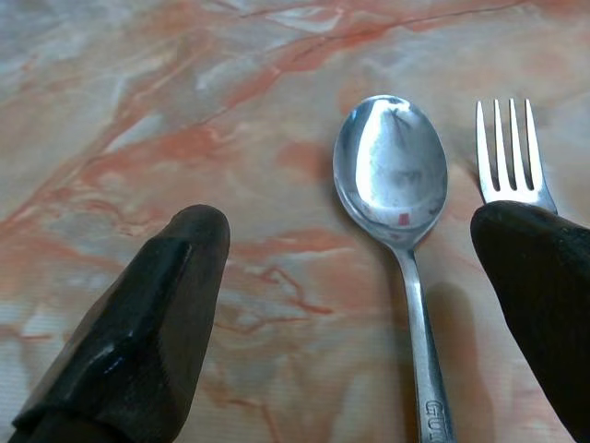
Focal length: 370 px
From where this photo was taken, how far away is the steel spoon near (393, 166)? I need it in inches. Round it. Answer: roughly 5 inches
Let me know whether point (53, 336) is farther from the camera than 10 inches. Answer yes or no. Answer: no
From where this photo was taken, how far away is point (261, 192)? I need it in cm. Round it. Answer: roughly 15 centimetres
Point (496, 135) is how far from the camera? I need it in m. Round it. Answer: roughly 0.15 metres
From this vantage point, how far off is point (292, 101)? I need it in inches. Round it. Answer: roughly 7 inches
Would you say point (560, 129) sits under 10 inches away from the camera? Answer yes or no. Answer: yes
